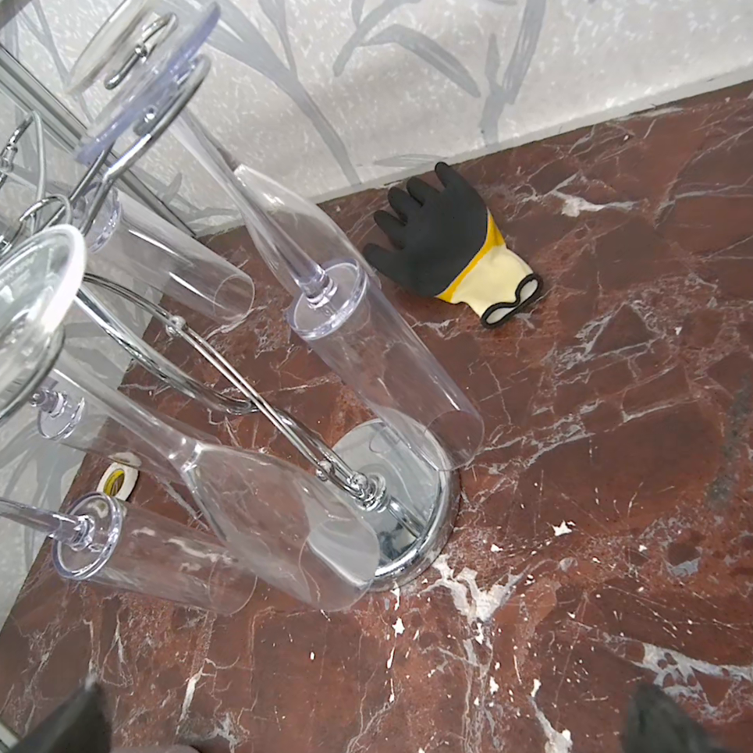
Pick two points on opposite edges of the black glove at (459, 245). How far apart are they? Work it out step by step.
Actual span ≈ 10.5 cm
Endpoints: (403, 286), (494, 221)
Apparent span = sqrt((494 - 403)^2 + (286 - 221)^2) = 112 px
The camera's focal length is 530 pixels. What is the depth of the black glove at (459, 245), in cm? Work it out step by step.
Depth = focal length * actual span / apparent span = 530 * 10.5 / 112 = 49.7 cm
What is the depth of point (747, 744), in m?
0.278
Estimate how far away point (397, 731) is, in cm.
37.7
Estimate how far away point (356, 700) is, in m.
0.404
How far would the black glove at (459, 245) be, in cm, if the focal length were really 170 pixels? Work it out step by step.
Depth = focal length * actual span / apparent span = 170 * 10.5 / 112 = 15.9 cm
